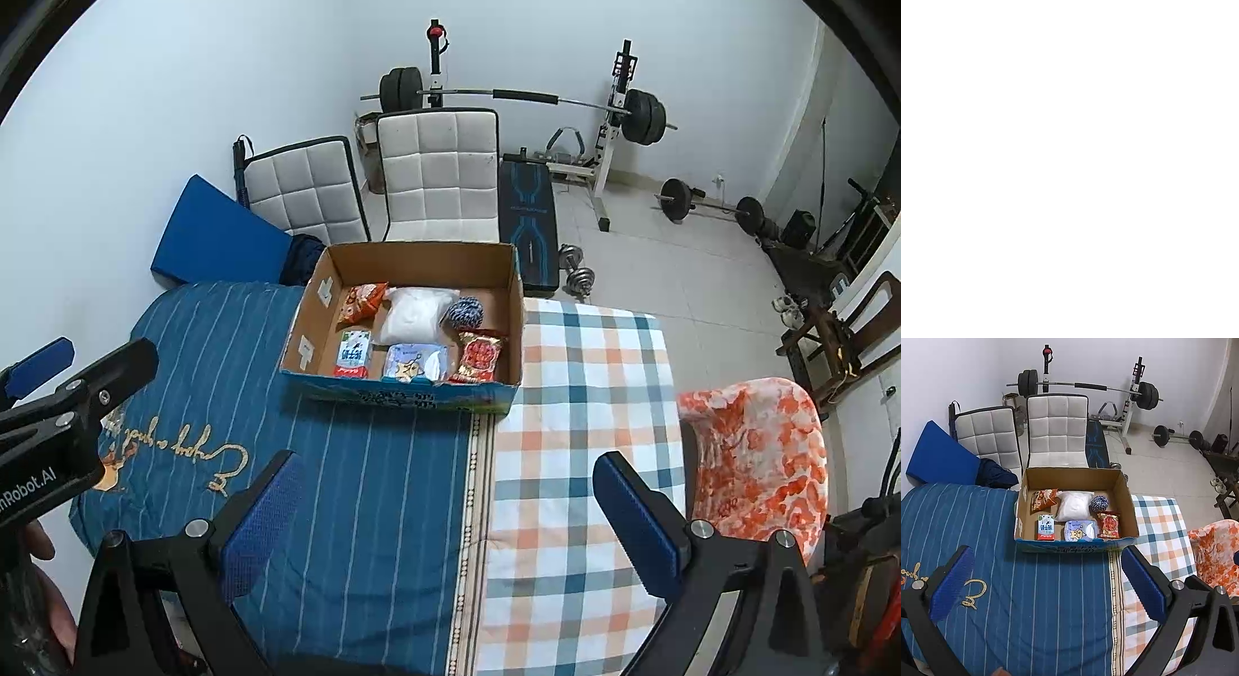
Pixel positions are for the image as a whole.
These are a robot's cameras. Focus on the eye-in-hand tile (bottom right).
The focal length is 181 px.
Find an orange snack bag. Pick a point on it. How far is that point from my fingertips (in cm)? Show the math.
Where the fingertips would meet: at (1046, 541), depth ~ 13.1 cm
Orange snack bag: at (1042, 498), depth ~ 58.5 cm
Ahead = object depth - fingertip depth = 58.5 - 13.1 = 45.4 cm
Right of the fingertips ~ -1.3 cm
Down from the fingertips ~ -2.0 cm
Total distance = sqrt(ahead**2 + right**2 + down**2) = sqrt(45.4**2 + (-1.3)**2 + (-2.0)**2) = 45.5 cm
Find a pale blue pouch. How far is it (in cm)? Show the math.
Position in the image: (1079, 530)
Edges: (1063, 531), (1096, 530)
Apparent size = sqrt((1096 - 1063)**2 + (531 - 530)**2) = 33 px
Real size ~ 10.0 cm
Depth = focal length * real size / apparent size = 181 * 10.0 / 33 = 54.8 cm
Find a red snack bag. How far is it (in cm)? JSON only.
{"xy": [1110, 525], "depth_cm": 53.6}
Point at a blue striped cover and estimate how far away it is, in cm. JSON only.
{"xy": [1016, 587], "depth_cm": 45.4}
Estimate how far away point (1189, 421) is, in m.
1.938
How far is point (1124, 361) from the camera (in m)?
1.506
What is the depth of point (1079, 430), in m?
1.140
